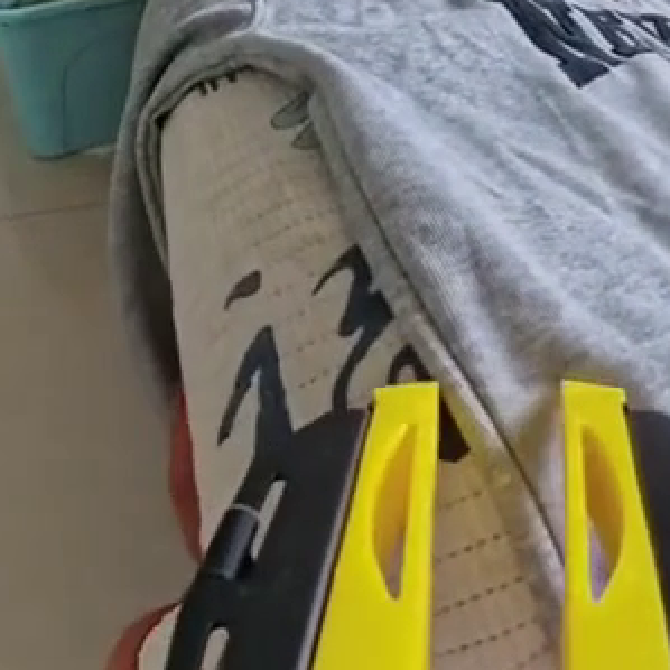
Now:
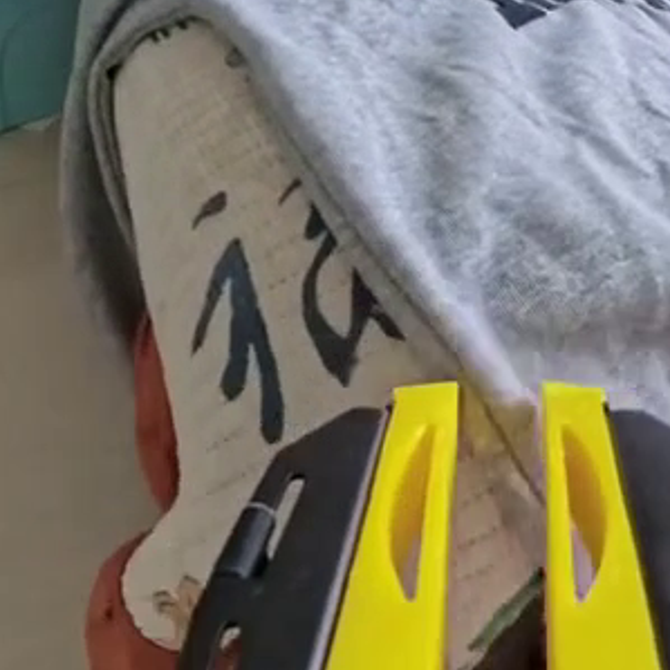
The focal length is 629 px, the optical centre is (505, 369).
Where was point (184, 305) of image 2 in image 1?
[214, 388]
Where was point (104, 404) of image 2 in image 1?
[145, 439]
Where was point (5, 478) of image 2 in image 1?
[40, 505]
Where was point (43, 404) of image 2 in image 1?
[84, 434]
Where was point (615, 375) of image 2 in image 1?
out of view
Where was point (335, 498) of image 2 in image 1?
on the gripper
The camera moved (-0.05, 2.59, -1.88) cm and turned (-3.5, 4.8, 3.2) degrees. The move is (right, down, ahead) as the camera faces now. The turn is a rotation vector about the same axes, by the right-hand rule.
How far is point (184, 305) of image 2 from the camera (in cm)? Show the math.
Match in image 1: (214, 388)
Lens distortion: too large to triangulate
Estimated depth ≈ 24.2 cm
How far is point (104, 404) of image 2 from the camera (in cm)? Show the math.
Match in image 1: (145, 439)
Lens distortion: too large to triangulate
Estimated depth ≈ 64.1 cm
